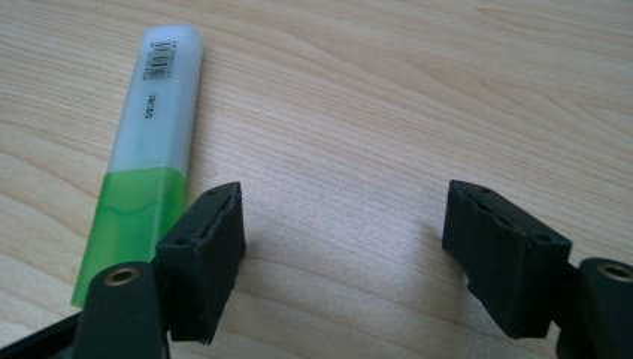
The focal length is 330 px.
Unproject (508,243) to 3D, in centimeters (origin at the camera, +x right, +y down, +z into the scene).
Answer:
(3.9, 1.3, 6.5)

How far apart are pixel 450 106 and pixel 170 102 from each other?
11.3cm

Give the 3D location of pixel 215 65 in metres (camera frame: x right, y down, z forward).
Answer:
(-0.047, -0.053, 0.151)

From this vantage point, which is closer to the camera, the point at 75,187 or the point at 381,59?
the point at 75,187

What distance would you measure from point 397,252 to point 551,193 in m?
0.063

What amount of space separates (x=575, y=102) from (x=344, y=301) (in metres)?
0.133

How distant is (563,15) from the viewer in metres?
0.170

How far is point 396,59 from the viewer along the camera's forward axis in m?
0.153

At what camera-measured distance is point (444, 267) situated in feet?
0.343

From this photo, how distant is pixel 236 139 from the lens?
0.425ft

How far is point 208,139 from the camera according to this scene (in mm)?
129

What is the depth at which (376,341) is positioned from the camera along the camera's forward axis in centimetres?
9.3

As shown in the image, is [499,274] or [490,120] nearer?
[499,274]

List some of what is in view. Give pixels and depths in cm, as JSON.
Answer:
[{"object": "highlighter", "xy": [145, 157], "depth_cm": 10.6}]

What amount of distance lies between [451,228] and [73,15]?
0.687 ft

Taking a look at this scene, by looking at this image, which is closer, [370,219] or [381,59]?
[370,219]

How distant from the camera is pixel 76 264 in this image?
0.104m

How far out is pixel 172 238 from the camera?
6.3 cm
